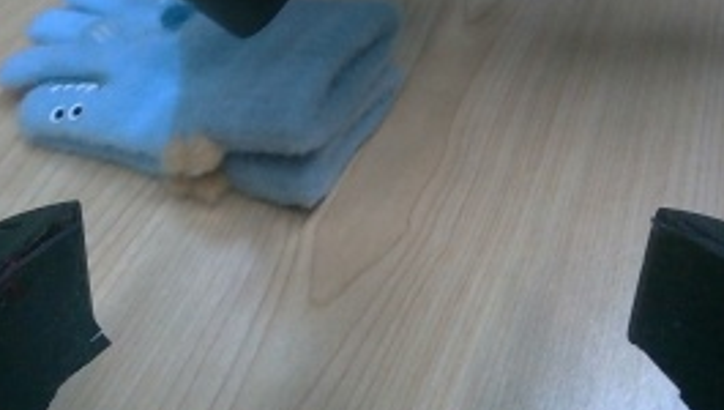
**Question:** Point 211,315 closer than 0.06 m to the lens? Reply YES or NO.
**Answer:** NO

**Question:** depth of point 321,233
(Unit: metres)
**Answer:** 0.160

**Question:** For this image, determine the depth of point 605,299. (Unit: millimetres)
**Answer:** 148

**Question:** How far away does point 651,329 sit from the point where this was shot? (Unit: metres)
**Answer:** 0.090

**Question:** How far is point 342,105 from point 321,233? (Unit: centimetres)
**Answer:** 3.5

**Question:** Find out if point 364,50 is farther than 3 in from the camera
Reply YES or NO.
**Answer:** YES

